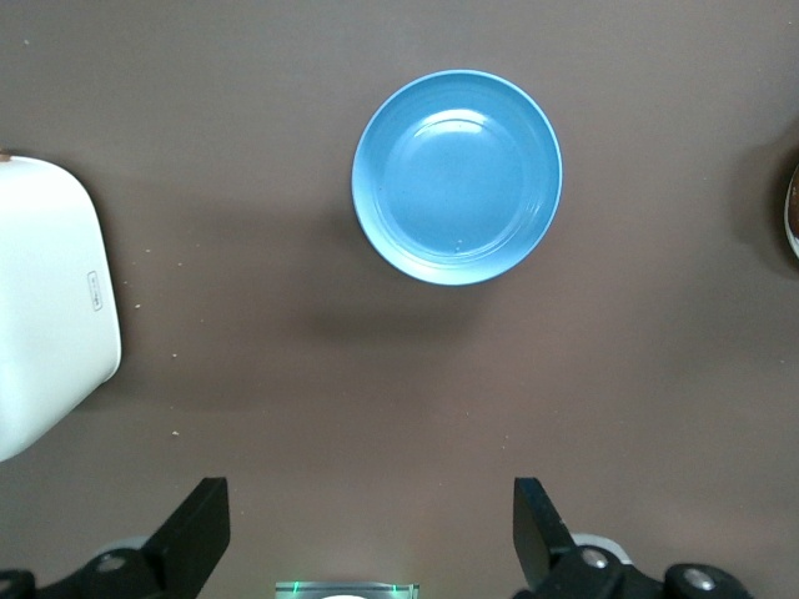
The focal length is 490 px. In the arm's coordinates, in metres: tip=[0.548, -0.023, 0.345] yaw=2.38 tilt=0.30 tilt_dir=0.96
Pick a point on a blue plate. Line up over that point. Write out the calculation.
Blue plate: pixel (458, 169)
Spot straight below the gripper: (376, 242)
Error right in the picture ≈ 0.082 m
Error up in the picture ≈ 0.065 m
Picture right, in the arm's axes = (cos(yaw), sin(yaw)) = (cos(2.38), sin(2.38)) = (-0.724, 0.690)
Picture up, in the arm's axes = (-sin(yaw), cos(yaw)) = (-0.690, -0.724)
Move = error right · picture right + error up · picture up = 0.082 · (-0.724, 0.690) + 0.065 · (-0.690, -0.724) = (-0.104, 0.010) m
Goal = tip + move = (0.548, -0.023) + (-0.104, 0.010) = (0.444, -0.013) m
Distance to move = √((-0.104)² + 0.010²) = 0.104 m
Lined up before the move (within 0.02 m)? 0.104 ≥ 0.02, so no
